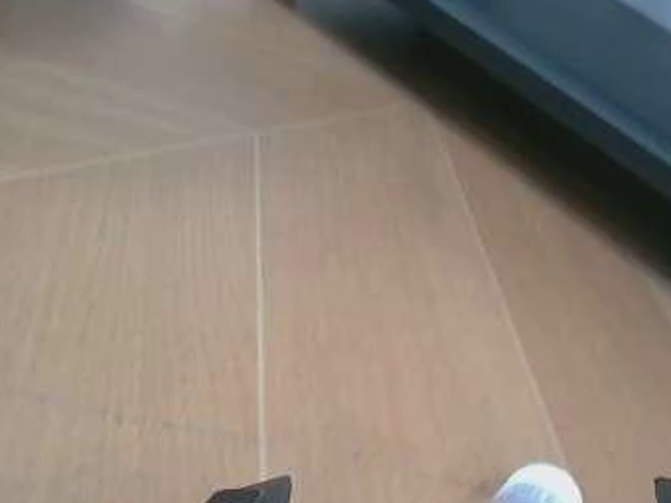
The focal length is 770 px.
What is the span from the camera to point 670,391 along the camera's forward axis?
41.2 cm

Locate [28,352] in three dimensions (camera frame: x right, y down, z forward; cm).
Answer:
(-10.6, 3.6, 28.4)

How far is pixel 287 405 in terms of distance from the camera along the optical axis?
305 millimetres

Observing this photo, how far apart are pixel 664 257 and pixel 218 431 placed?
1.331ft

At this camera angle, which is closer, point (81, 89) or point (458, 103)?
point (81, 89)

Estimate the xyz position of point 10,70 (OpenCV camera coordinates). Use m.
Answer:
(-0.167, -0.094, 0.436)

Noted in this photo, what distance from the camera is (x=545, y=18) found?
65.2 centimetres

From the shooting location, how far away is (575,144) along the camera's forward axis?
26.99 inches

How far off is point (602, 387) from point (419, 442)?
13.4 cm

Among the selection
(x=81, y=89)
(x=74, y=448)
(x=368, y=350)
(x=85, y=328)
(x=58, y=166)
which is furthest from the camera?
(x=81, y=89)

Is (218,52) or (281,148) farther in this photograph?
(218,52)

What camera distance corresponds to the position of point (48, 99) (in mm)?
425

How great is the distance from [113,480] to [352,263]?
18.4cm

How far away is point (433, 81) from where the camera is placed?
674mm

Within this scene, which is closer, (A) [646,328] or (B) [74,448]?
(B) [74,448]

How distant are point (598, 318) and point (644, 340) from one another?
0.103 ft

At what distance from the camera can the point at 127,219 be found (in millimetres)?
367

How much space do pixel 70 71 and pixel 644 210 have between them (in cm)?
43.9

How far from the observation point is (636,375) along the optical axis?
0.413 meters

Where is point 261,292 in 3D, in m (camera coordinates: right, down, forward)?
(-0.033, 0.019, 0.357)

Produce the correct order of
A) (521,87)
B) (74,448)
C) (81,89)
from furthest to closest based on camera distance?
(521,87), (81,89), (74,448)

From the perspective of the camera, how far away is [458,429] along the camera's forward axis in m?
0.327

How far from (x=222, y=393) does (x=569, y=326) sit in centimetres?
22.0
